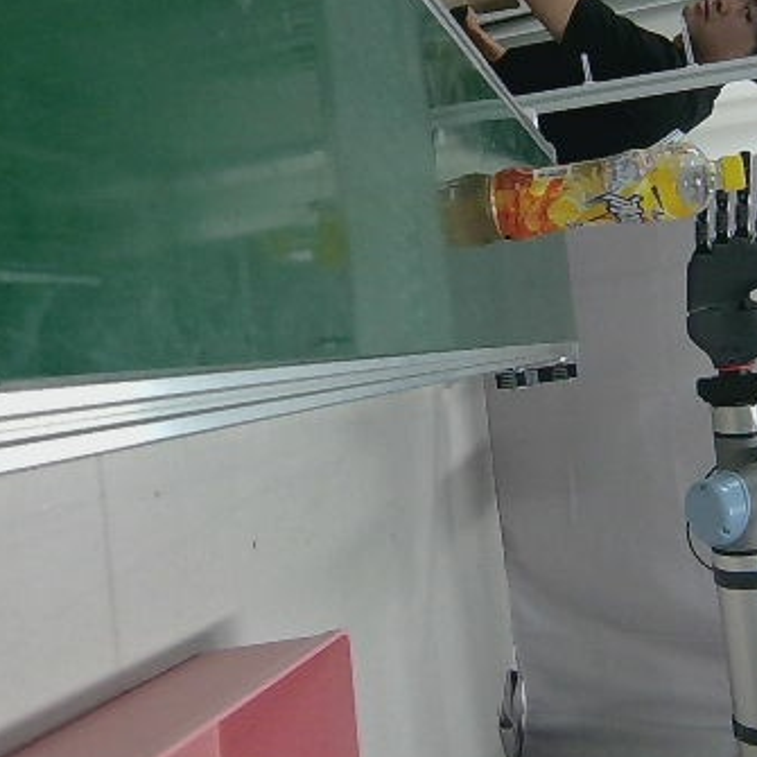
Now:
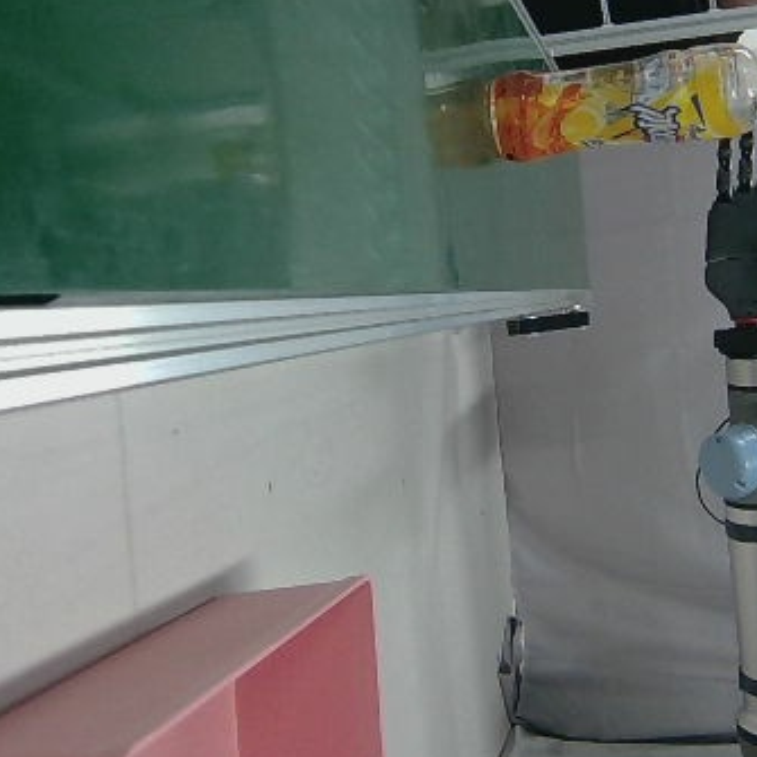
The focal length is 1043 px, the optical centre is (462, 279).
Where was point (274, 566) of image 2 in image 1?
[259, 622]
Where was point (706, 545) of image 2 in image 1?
[703, 594]
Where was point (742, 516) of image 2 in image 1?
[729, 563]
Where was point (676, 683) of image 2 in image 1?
[678, 734]
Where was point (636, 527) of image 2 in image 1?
[632, 577]
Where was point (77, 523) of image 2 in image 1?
[60, 583]
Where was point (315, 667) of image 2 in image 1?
[296, 721]
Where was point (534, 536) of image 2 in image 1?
[532, 588]
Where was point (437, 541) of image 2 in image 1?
[430, 595]
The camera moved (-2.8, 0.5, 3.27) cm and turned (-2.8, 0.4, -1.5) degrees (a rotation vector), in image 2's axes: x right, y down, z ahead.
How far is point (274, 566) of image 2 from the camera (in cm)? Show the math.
In image 1: (259, 622)
Lens distortion: small
With the camera's turn undone = (259, 622) rotated by (2.8, -0.4, 1.5) degrees = (246, 561)
Shift in x = 246 - 274 = -28 px
Pixels from centre = 246 - 462 = -216 px
Depth = (focal length * move right - pixels from centre * move ahead) / shift = (1043 * (-2.8) - (-216) * 3.27) / (-28) = (-2920.4 - (-706.32)) / (-28) = -2214.08 / (-28) = 79.1 cm
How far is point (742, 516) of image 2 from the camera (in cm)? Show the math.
In image 1: (729, 563)
Lens distortion: small
With the camera's turn undone = (729, 563) rotated by (2.8, -0.4, 1.5) degrees = (711, 515)
Shift in x = 711 - 742 = -31 px
Pixels from centre = 711 - 462 = 249 px
Depth = (focal length * move right - pixels from centre * move ahead) / shift = (1043 * (-2.8) - 249 * 3.27) / (-31) = (-2920.4 - 814.23) / (-31) = -3734.63 / (-31) = 120.5 cm
